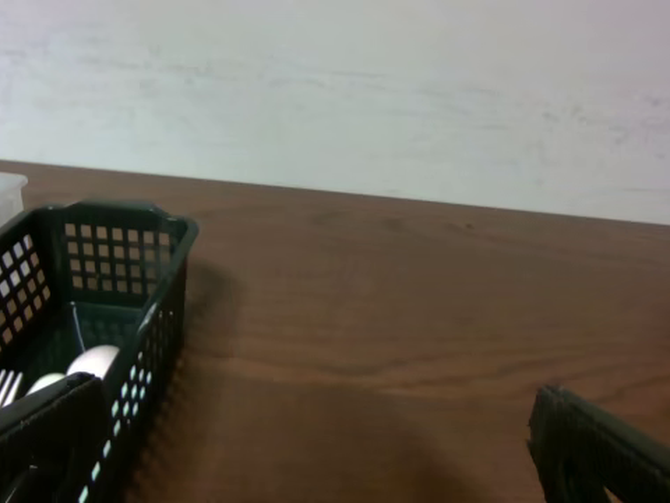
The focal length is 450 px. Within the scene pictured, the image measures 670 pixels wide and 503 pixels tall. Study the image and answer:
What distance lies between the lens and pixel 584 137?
58.3 cm

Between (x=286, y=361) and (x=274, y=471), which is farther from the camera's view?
(x=286, y=361)

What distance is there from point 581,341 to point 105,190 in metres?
0.544

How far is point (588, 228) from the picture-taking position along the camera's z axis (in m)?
0.613

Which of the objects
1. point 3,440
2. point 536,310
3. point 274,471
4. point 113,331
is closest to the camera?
point 3,440

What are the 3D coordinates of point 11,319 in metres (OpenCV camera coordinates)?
(-0.220, 0.046, 0.297)

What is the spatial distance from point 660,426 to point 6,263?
470 millimetres

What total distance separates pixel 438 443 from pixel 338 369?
8.7 centimetres

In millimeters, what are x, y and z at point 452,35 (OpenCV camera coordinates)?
(133, -244, 515)

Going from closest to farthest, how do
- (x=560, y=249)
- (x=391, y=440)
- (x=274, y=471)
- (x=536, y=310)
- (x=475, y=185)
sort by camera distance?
(x=274, y=471) < (x=391, y=440) < (x=536, y=310) < (x=560, y=249) < (x=475, y=185)

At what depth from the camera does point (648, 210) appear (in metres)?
0.639

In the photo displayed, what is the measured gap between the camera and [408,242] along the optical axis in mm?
523

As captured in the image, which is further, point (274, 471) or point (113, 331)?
point (113, 331)

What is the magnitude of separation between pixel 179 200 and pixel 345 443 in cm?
37.7

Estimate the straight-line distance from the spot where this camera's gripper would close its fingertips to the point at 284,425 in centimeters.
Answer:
21.5

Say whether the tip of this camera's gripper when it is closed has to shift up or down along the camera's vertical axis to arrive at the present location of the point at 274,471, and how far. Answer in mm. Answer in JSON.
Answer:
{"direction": "down", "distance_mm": 95}

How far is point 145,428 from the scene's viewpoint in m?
0.277

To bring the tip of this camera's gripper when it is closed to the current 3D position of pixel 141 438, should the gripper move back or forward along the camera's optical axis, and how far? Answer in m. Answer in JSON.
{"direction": "forward", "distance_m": 0.177}

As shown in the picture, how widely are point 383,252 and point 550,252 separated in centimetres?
20.5

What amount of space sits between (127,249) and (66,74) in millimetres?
333

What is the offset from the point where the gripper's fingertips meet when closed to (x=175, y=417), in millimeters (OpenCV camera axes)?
(-99, 72, 192)

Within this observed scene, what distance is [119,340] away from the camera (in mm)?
332

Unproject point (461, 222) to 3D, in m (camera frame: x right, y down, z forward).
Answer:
(0.160, -0.036, 0.583)

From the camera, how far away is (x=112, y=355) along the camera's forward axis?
0.309 meters

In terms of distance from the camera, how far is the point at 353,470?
0.272 metres

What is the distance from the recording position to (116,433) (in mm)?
232

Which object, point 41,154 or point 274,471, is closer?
point 274,471
